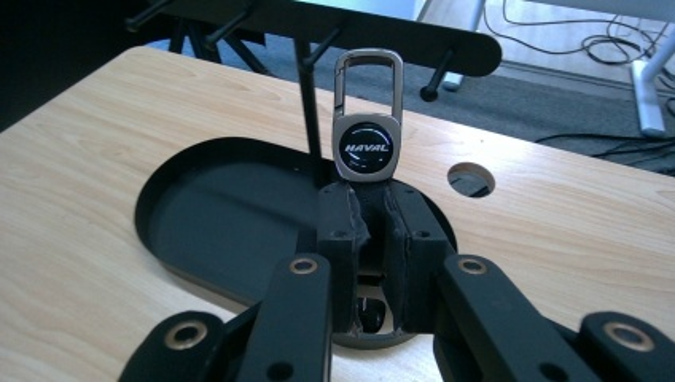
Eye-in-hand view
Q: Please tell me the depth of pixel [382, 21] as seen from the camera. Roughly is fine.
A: Maybe 188 millimeters.
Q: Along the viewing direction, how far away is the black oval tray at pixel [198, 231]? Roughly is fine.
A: 333 millimeters.
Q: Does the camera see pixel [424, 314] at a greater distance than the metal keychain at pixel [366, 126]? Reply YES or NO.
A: NO
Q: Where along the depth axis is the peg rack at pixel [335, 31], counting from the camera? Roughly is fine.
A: About 199 millimeters from the camera.
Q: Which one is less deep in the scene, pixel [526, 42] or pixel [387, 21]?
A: Pixel [387, 21] is in front.
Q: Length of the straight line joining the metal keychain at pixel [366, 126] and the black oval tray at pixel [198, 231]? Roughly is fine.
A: 274 millimeters or so.
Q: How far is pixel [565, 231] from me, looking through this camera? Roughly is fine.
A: Depth: 327 millimeters.
